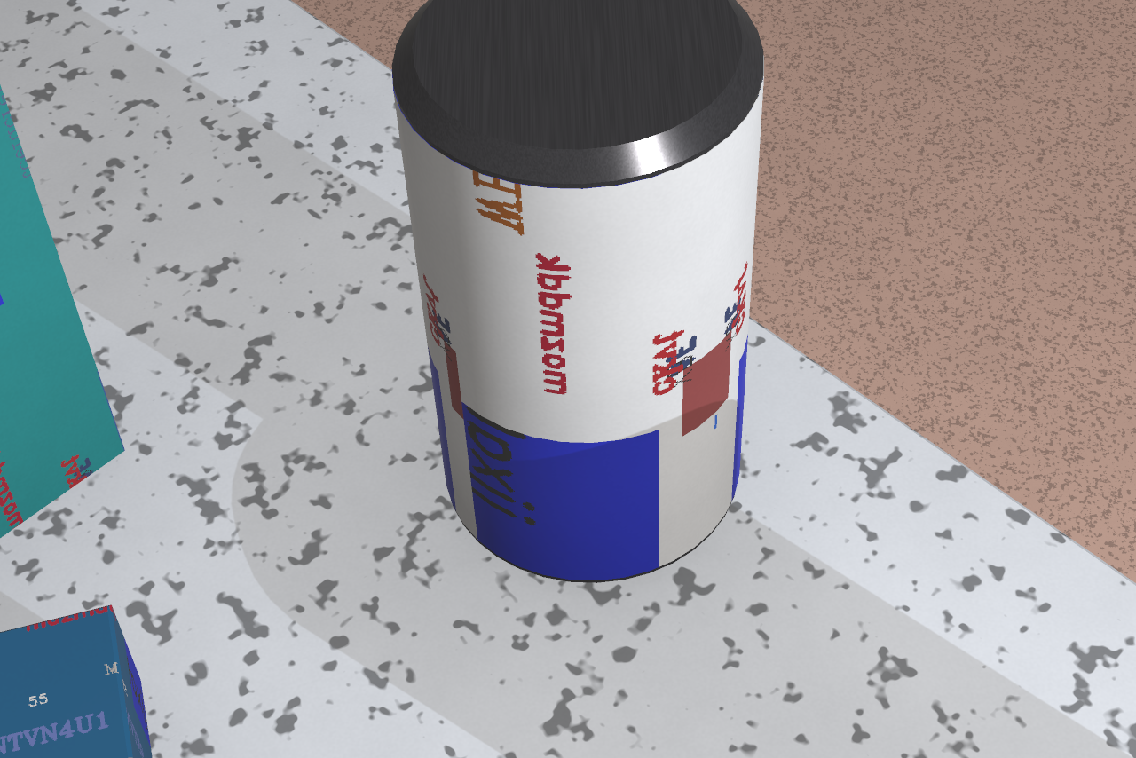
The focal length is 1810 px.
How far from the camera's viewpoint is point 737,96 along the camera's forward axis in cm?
30.9

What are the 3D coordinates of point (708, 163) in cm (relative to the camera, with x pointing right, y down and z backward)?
(2.4, -3.6, -30.6)

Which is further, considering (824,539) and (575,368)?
(824,539)

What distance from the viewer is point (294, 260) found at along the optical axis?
45.8cm

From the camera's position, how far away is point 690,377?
34.5 cm

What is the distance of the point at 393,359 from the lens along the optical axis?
0.434 m

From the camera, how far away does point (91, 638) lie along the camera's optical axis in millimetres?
349

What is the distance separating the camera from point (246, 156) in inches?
19.08

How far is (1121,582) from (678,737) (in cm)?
10.2

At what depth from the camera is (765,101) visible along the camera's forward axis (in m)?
1.422

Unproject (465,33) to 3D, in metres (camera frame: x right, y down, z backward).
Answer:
(-0.018, -0.061, -0.320)

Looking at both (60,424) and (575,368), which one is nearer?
(575,368)

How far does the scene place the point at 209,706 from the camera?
0.371 metres

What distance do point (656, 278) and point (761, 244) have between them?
1008 millimetres

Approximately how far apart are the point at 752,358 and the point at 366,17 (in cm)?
114.0

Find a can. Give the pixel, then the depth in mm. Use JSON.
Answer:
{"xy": [584, 267], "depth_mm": 313}

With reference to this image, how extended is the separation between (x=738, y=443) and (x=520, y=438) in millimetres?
57

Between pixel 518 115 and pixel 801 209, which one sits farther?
pixel 801 209
